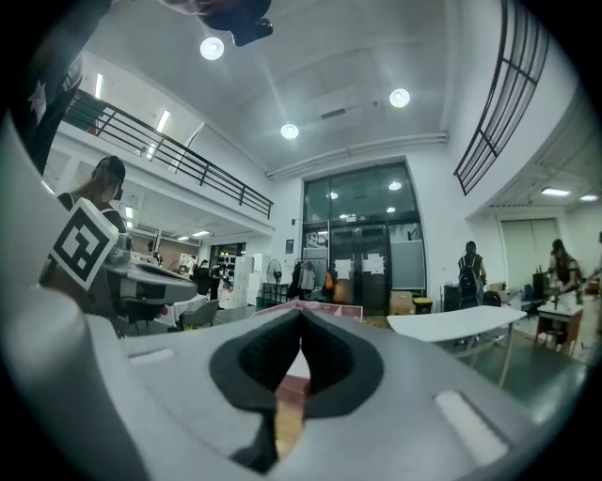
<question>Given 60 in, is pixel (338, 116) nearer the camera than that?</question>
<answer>no</answer>
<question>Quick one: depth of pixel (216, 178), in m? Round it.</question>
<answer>3.24 m</answer>
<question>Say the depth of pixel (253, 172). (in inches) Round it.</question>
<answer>175 in</answer>
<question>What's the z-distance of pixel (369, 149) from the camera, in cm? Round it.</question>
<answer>361 cm</answer>
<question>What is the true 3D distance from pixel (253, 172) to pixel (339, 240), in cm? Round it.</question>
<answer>365 cm</answer>
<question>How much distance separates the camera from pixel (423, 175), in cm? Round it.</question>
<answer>290 cm</answer>
